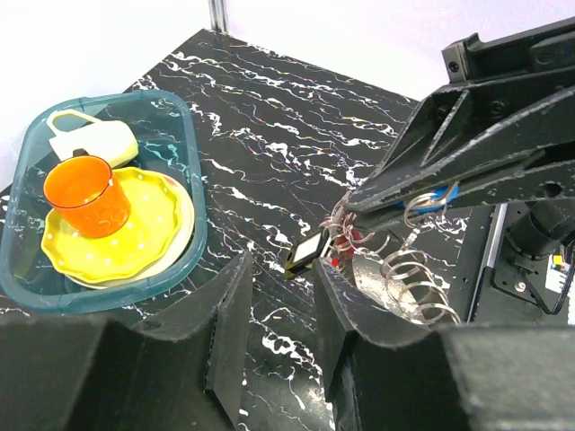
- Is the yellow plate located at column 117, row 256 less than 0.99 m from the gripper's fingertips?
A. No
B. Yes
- B
